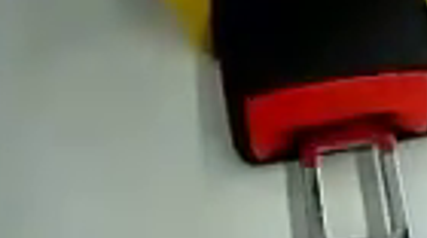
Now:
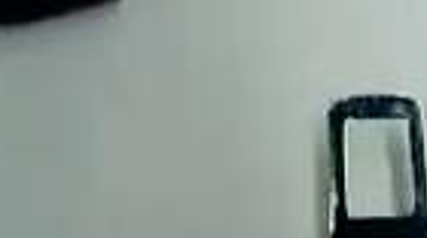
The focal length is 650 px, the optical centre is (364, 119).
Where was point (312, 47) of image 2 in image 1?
out of view
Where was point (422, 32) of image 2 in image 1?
out of view
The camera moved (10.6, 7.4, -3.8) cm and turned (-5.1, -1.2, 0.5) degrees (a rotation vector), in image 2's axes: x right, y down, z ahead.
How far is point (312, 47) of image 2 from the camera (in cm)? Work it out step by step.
Same point in image 1: out of view, so can't triangulate
Depth by eye ~ 17.0 cm
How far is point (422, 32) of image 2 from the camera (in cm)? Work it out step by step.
Same point in image 1: out of view, so can't triangulate
Depth by eye ~ 17.2 cm
